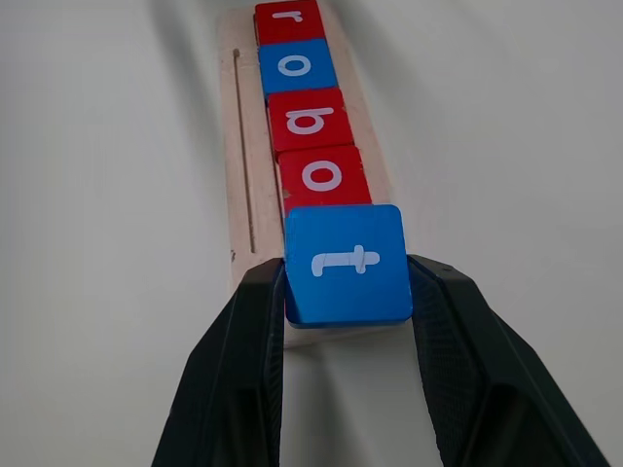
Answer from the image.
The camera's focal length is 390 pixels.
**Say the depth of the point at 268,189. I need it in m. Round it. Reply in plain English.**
About 0.13 m.

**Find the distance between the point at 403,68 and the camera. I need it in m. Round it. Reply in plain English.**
The point at 403,68 sits about 0.17 m away.

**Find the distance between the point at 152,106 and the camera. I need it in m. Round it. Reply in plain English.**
It's 0.16 m away.

